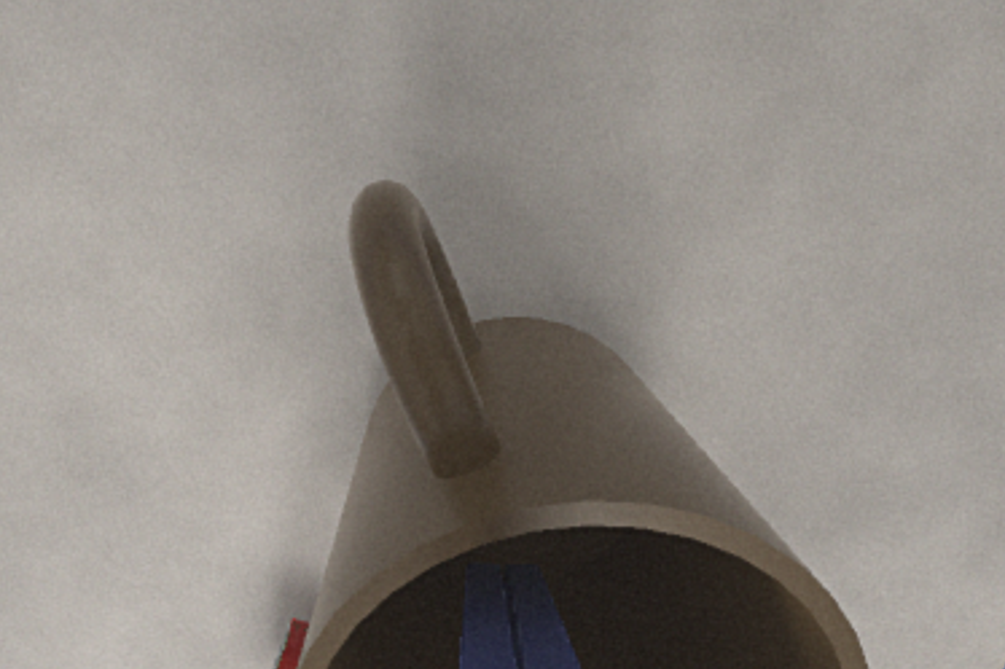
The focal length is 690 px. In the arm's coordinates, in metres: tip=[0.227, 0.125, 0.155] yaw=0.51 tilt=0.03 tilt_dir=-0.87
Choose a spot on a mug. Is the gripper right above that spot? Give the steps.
Mug: pixel (635, 605)
Going straight down, the gripper lands at: (480, 419)
Offset right in the image ≈ 0.035 m
Offset up in the image ≈ -0.036 m
Image right, in the arm's axes = (cos(yaw), sin(yaw)) = (cos(0.51), sin(0.51)) = (0.873, 0.488)
Image up, in the arm's axes = (-sin(yaw), cos(yaw)) = (-0.488, 0.873)
Move = offset right × image right + offset up × image up = 0.035 × (0.873, 0.488) + (-0.036) × (-0.488, 0.873) = (0.048, -0.014) m
New position = tip + move = (0.227, 0.125) + (0.048, -0.014) = (0.275, 0.111) m
Distance to move = √(0.048² + (-0.014)²) = 0.050 m
Lined up (within 0.02 m)? 0.050 ≥ 0.02, so no
